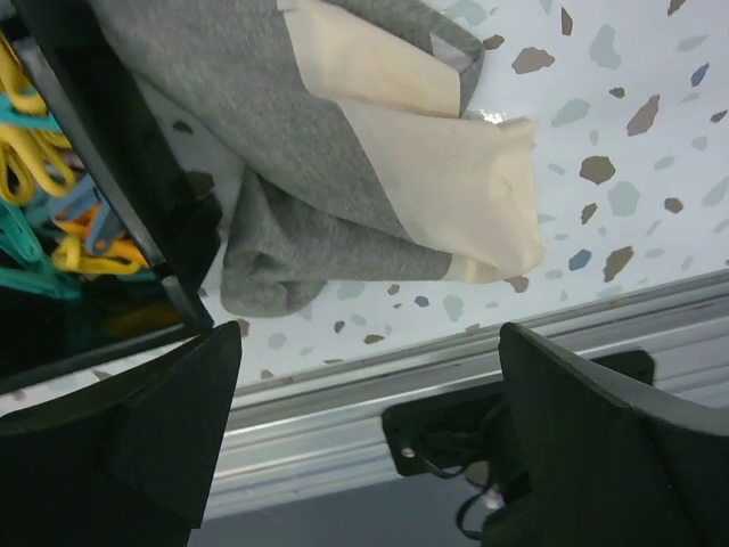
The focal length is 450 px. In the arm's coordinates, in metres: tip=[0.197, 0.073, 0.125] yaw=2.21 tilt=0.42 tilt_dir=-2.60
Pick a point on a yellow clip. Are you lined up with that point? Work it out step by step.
Yellow clip: pixel (70, 256)
Where the gripper would land: (363, 243)
Gap right in the image ≈ -0.135 m
Gap up in the image ≈ 0.003 m
Image right, in the arm's axes = (cos(yaw), sin(yaw)) = (cos(2.21), sin(2.21)) = (-0.597, 0.803)
Image up, in the arm's axes = (-sin(yaw), cos(yaw)) = (-0.803, -0.597)
Move = gap right × image right + gap up × image up = -0.135 × (-0.597, 0.803) + 0.003 × (-0.803, -0.597) = (0.078, -0.110) m
Target = tip + move = (0.197, 0.073) + (0.078, -0.110) = (0.275, -0.037) m
Distance to move = √(0.078² + (-0.110)²) = 0.135 m
Lined up (within 0.02 m)? 0.135 ≥ 0.02, so no
